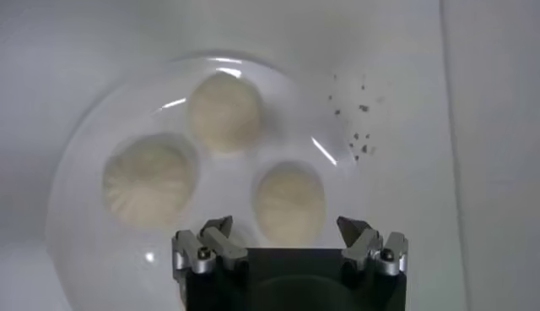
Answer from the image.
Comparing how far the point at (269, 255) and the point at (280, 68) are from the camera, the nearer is the point at (269, 255).
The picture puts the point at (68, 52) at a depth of 28.8 cm.
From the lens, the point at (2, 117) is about 26.6 cm away.
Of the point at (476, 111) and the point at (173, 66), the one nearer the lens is the point at (173, 66).
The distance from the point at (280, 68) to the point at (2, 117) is 29.4 cm.
